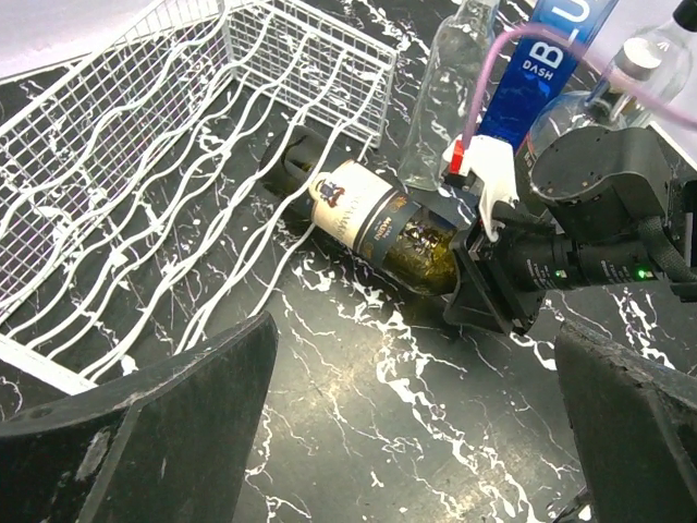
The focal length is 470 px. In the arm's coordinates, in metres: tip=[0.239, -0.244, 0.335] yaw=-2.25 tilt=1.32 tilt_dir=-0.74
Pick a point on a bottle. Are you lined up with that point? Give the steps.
Bottle: at (464, 35)
Spot straight below the gripper: (341, 430)
Offset right in the picture ≈ 0.065 m
Offset up in the picture ≈ 0.282 m
Picture right, in the arm's axes = (cos(yaw), sin(yaw)) = (cos(-2.25), sin(-2.25)) = (-0.628, -0.778)
Picture up, in the arm's axes = (-sin(yaw), cos(yaw)) = (0.778, -0.628)
Move = offset right × picture right + offset up × picture up = 0.065 × (-0.628, -0.778) + 0.282 × (0.778, -0.628) = (0.179, -0.228) m
Target = tip + move = (0.239, -0.244) + (0.179, -0.228) = (0.418, -0.472) m
Distance to move = √(0.179² + (-0.228)²) = 0.290 m
Lined up (within 0.02 m)? 0.290 ≥ 0.02, so no
